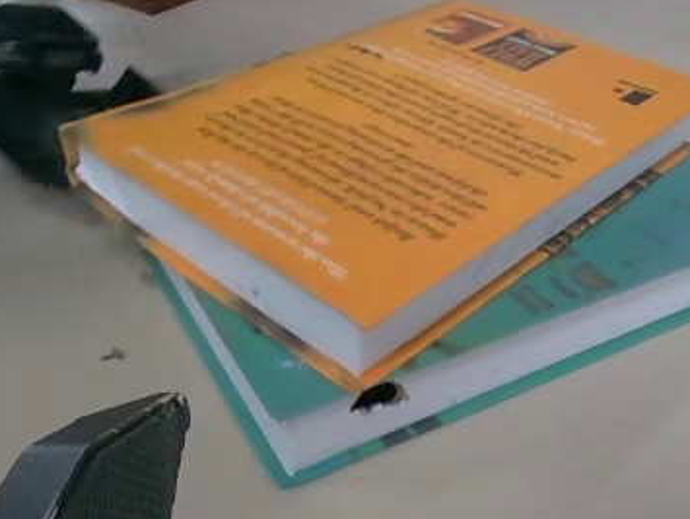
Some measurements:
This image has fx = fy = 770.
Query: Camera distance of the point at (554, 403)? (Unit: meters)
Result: 0.258 meters.
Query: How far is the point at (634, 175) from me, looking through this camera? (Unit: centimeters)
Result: 32.1 centimeters.
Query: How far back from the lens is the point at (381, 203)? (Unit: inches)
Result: 10.6 inches.
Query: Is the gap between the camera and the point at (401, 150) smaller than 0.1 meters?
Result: Nope.
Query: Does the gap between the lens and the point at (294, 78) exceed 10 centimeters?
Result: Yep.
